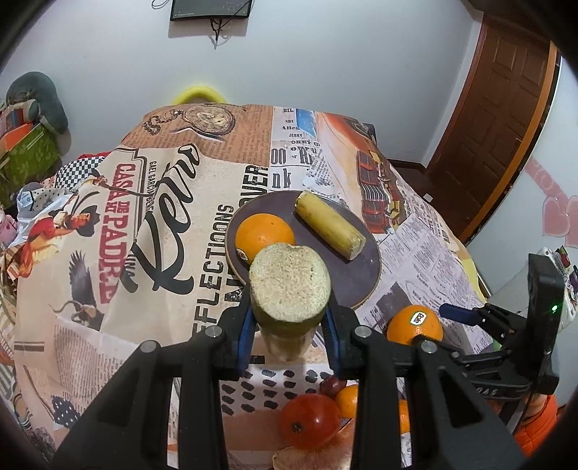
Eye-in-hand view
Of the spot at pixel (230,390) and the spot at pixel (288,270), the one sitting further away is the spot at pixel (230,390).
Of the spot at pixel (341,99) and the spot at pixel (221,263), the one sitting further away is the spot at pixel (341,99).
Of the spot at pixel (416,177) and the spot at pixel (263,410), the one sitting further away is the spot at pixel (416,177).
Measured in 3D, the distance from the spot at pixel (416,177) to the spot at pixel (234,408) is 225cm.
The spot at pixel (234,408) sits 14cm from the camera.
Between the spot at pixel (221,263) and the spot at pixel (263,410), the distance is 16cm.
